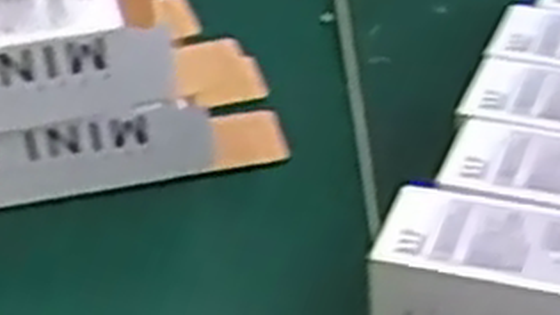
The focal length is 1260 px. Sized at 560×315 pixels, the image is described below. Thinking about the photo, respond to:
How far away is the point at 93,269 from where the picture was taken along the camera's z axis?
0.785 m

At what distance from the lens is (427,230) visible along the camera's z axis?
61.7 centimetres

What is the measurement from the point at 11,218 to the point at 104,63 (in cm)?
12.5

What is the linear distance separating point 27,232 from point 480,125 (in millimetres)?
282

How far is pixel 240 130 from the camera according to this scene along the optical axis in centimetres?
79.3

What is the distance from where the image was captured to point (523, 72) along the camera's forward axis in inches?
28.41

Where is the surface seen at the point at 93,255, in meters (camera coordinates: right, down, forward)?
(-0.116, 0.061, 0.780)

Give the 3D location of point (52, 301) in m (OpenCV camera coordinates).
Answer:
(-0.143, 0.091, 0.790)

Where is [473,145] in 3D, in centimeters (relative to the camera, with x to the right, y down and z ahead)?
(10.3, -0.7, 67.0)

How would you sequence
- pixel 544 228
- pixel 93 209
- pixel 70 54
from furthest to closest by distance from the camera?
1. pixel 93 209
2. pixel 70 54
3. pixel 544 228

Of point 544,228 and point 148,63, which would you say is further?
point 148,63

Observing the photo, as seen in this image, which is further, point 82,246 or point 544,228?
point 82,246

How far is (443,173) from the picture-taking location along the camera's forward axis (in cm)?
65.8

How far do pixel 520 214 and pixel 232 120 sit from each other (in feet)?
0.790

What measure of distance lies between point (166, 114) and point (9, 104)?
9.0 centimetres

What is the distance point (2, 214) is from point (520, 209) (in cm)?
31.3

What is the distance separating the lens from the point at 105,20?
0.711 m

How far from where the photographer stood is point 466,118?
2.280 ft

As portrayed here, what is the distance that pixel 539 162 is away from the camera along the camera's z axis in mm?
650

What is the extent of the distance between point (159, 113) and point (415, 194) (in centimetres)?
17.3

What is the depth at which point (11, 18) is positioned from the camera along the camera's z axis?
68.6cm

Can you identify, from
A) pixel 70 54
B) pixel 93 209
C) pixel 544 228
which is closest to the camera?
pixel 544 228
